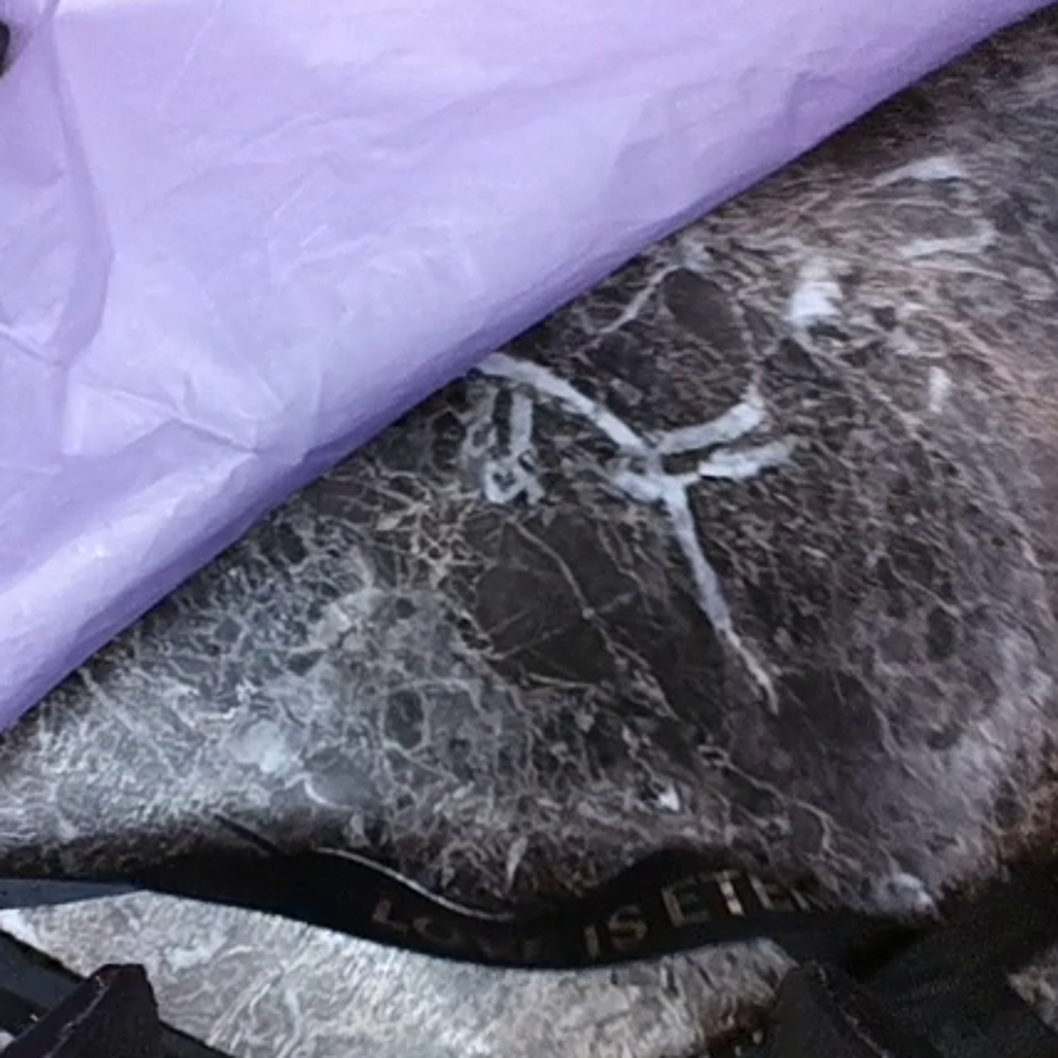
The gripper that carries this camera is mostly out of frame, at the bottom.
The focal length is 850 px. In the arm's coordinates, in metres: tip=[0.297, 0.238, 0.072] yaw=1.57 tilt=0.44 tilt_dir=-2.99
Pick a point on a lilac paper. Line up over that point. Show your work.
Lilac paper: at (135, 278)
Going straight down, the gripper lands at: (491, 856)
Offset right in the image ≈ -0.054 m
Offset up in the image ≈ 0.101 m
Image right, in the arm's axes = (cos(yaw), sin(yaw)) = (cos(1.57), sin(1.57)) = (0.001, 1.000)
Image up, in the arm's axes = (-sin(yaw), cos(yaw)) = (-1.000, 0.001)
Move = offset right × image right + offset up × image up = -0.054 × (0.001, 1.000) + 0.101 × (-1.000, 0.001) = (-0.101, -0.054) m
New position = tip + move = (0.297, 0.238) + (-0.101, -0.054) = (0.196, 0.184) m
Length of the move = √((-0.101)² + (-0.054)²) = 0.115 m
Lined up before moving (within 0.02 m)? 0.115 ≥ 0.02, so no
